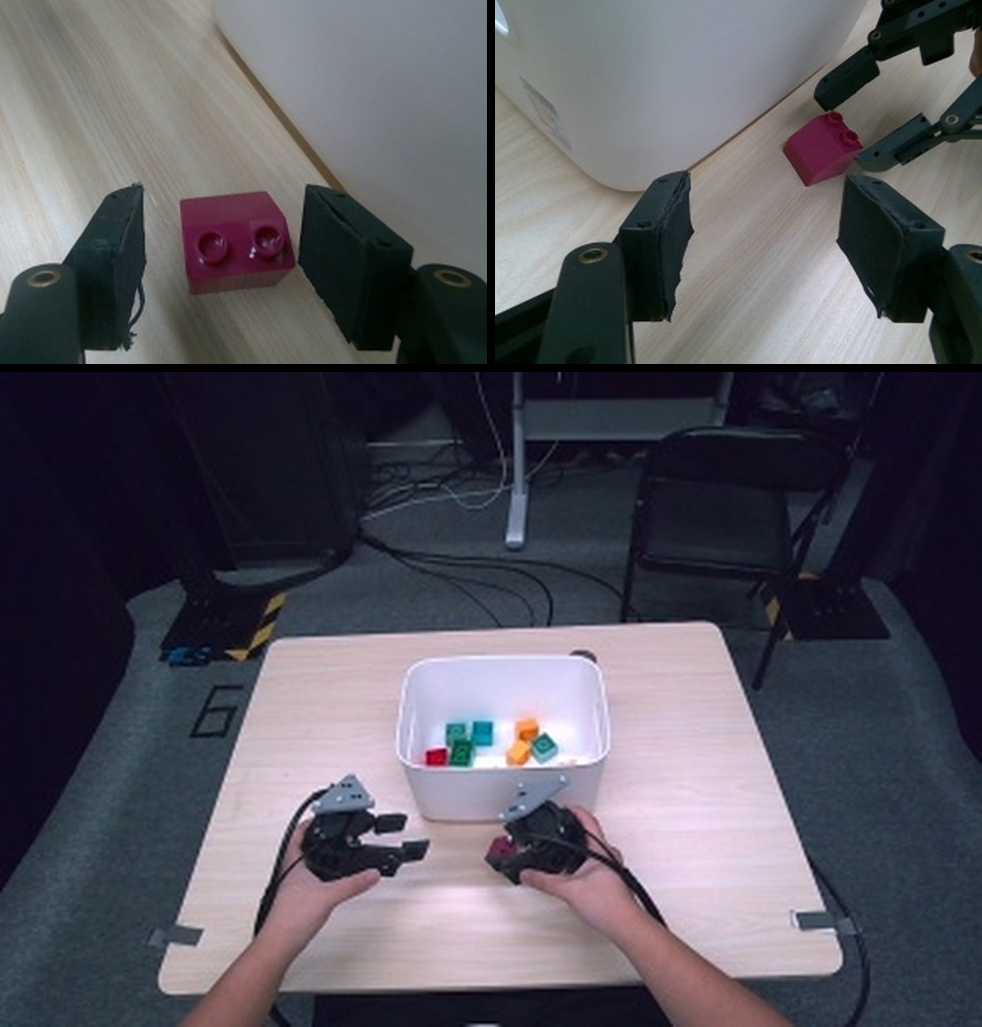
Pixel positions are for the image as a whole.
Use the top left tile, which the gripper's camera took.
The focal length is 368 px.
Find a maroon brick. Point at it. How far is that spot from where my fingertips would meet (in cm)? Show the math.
Where the fingertips would meet: at (220, 210), depth ~ 11.2 cm
Maroon brick: at (238, 239), depth ~ 9.1 cm
Forward = object depth - fingertip depth = 9.1 - 11.2 = -2.1 cm
Right of the fingertips ~ 0.3 cm
Down from the fingertips ~ 0.6 cm
Straight-line distance = sqrt(forward**2 + right**2 + down**2) = sqrt((-2.1)**2 + 0.3**2 + 0.6**2) = 2.2 cm
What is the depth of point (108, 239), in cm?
7.3
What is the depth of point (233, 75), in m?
0.171
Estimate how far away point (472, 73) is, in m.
0.075
